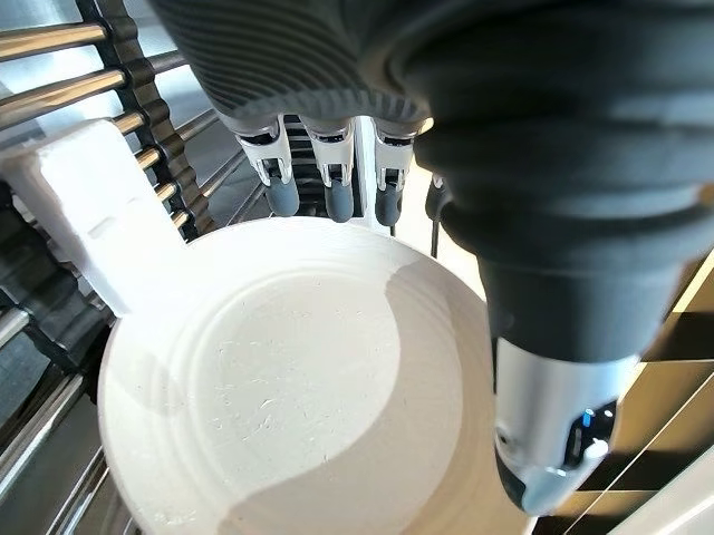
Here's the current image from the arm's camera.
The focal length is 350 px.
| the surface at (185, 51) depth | 7 cm |
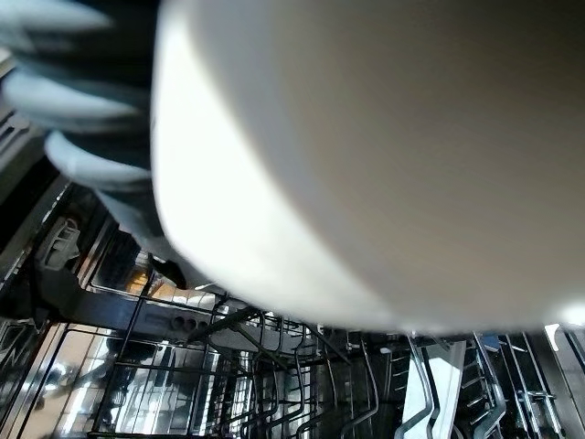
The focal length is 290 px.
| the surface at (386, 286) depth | 10 cm |
